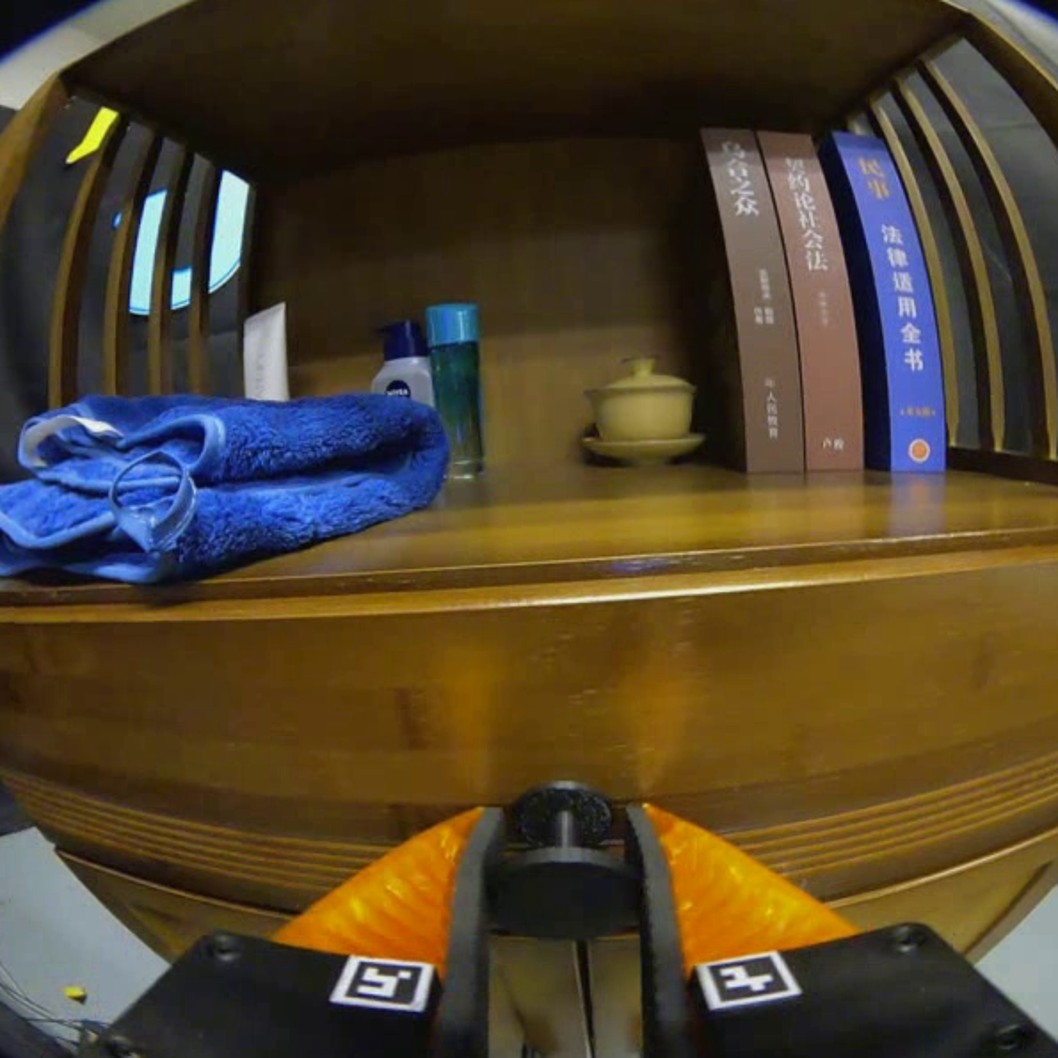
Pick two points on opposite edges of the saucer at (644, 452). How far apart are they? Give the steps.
Real size ≈ 7.3 cm
Edges: (589, 450), (694, 448)
Size in the image = √((694 - 589)² + (450 - 448)²) = 105 px
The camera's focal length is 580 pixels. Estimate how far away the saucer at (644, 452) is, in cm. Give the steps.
Distance from the camera = focal length · real size / size in the image = 580 · 7.3 / 105 = 40.3 cm
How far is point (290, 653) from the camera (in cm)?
12.4
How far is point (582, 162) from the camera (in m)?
0.391
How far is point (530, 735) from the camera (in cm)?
12.6
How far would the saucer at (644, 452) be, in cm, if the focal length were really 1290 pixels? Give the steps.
Distance from the camera = focal length · real size / size in the image = 1290 · 7.3 / 105 = 89.7 cm
